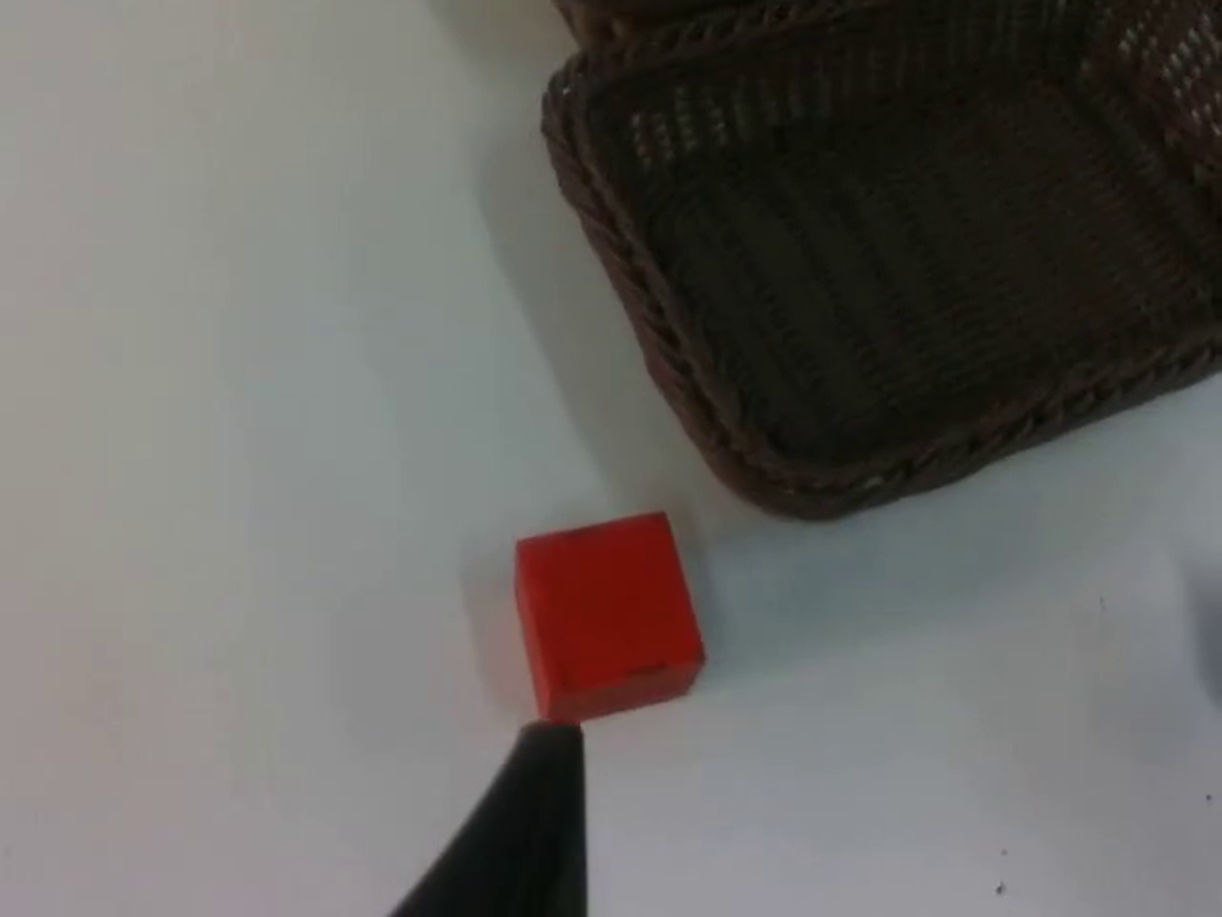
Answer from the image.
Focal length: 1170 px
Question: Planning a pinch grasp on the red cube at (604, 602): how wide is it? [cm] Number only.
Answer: 5.1

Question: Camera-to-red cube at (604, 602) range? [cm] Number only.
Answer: 35.3

